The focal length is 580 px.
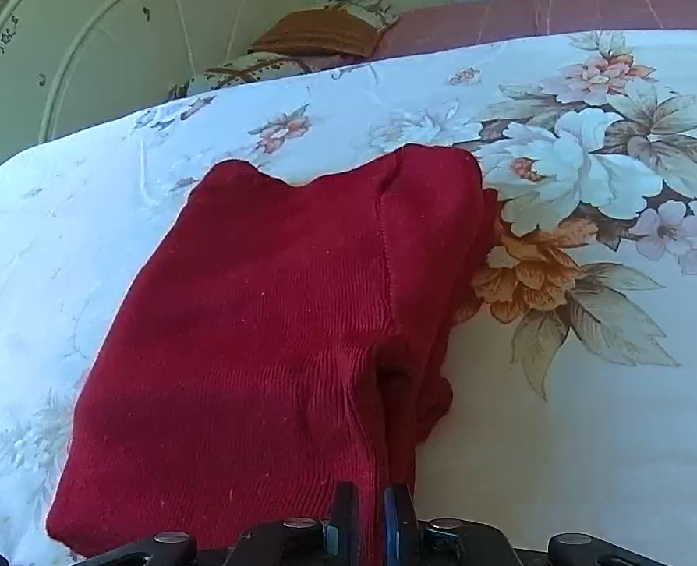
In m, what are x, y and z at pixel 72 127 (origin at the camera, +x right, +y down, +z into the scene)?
(-0.612, -0.361, 1.165)

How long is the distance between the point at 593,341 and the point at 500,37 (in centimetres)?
140.3

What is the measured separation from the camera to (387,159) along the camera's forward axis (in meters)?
0.31

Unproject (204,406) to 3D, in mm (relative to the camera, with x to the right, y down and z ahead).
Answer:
(-49, 41, 190)

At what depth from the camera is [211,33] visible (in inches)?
64.34

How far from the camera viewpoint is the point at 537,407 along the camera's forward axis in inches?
7.78

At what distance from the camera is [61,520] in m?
0.20

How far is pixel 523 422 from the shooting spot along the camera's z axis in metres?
0.20

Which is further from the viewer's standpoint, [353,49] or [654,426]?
[353,49]

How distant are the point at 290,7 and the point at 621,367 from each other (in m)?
2.21

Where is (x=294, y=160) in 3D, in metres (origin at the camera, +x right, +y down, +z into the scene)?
(-0.041, -0.093, 0.435)

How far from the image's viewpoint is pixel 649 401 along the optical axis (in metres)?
0.18

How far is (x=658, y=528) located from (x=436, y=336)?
0.10 m

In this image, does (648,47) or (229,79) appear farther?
(229,79)

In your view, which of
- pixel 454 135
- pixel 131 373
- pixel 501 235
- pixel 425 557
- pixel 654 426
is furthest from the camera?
pixel 454 135

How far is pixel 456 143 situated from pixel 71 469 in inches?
11.73

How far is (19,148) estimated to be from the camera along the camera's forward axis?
3.398ft

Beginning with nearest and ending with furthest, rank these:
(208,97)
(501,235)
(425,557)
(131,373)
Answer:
(425,557) → (131,373) → (501,235) → (208,97)

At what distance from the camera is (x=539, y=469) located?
17.8cm

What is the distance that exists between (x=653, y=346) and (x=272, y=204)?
216 mm

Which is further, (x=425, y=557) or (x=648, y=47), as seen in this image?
(x=648, y=47)

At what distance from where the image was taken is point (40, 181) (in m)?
0.63

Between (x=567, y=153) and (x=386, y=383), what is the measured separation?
219 millimetres
